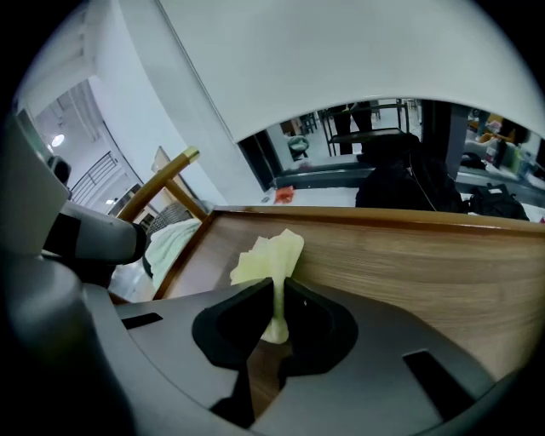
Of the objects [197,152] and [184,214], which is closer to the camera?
[197,152]

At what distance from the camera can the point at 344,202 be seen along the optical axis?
511 mm

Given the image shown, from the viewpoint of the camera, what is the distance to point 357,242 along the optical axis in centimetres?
10.3

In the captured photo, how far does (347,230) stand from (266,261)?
0.08 meters

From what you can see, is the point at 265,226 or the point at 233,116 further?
the point at 233,116

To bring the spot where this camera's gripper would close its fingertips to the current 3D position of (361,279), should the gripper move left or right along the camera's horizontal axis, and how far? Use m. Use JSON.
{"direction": "right", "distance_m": 0.071}

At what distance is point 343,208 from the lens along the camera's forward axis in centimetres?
11.2

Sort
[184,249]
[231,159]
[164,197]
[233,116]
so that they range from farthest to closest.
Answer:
1. [164,197]
2. [231,159]
3. [233,116]
4. [184,249]

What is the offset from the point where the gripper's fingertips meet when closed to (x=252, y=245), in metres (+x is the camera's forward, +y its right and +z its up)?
(0.050, -0.025, 0.017)

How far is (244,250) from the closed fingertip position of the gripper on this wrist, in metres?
0.06

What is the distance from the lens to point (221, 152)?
0.54 m

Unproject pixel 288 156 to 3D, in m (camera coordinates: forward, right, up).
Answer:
(0.997, 0.083, 0.498)

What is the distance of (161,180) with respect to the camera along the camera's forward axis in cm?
17.1

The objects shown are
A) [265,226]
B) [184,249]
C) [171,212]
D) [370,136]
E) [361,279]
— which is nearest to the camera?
[361,279]

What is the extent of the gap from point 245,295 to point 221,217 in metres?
0.19

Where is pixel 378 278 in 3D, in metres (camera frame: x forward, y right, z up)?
(0.077, 0.075, -0.047)

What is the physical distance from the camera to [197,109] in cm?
40.3

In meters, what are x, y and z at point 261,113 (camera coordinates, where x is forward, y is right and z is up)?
(0.411, -0.065, 0.392)

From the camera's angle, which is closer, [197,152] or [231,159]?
[197,152]

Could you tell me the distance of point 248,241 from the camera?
0.17 m

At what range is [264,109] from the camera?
1.288 ft

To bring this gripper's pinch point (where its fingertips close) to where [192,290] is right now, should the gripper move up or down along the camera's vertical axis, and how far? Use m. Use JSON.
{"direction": "down", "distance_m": 0.051}

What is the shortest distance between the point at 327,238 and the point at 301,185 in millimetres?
619

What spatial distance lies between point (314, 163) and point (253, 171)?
1.491 ft

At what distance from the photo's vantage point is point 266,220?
173 millimetres

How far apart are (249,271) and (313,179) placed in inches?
24.38
